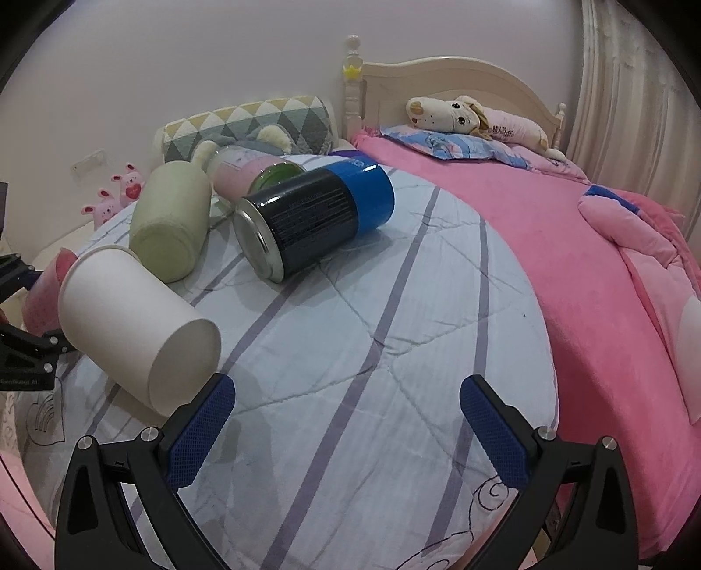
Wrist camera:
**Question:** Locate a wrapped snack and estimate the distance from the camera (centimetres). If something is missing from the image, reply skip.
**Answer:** skip

**Question:** Find a plush toy and give the pixel. If something is missing from the image, reply skip.
**Answer:** (456, 115)

**Question:** Give me the range from the camera to pixel (524, 361). Reply in plain English.
**Answer:** The depth of pixel (524, 361) is 13.4 centimetres.

